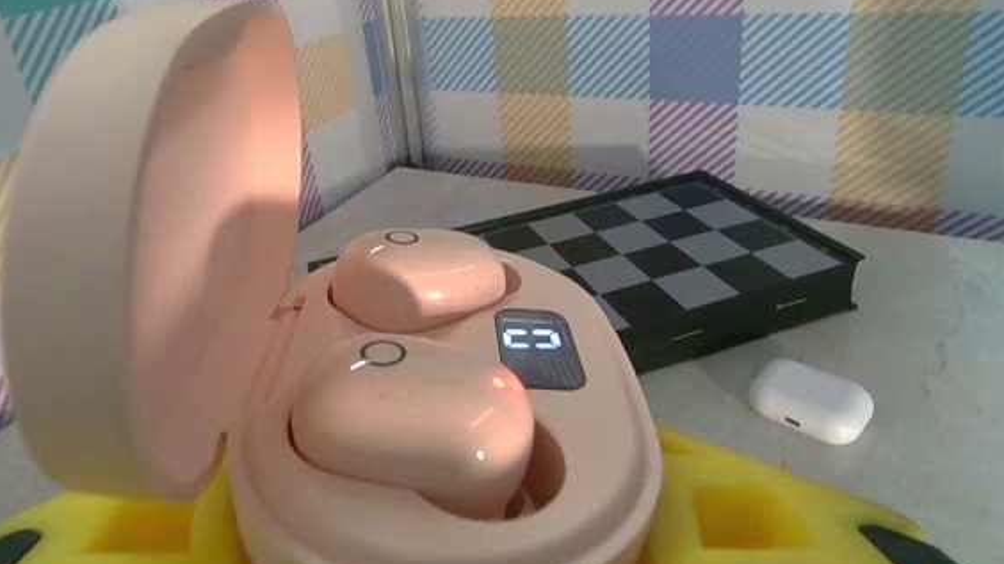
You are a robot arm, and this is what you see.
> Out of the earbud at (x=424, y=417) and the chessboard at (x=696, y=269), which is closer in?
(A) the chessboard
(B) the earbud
B
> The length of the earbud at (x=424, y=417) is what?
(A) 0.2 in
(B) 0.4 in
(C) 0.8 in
C
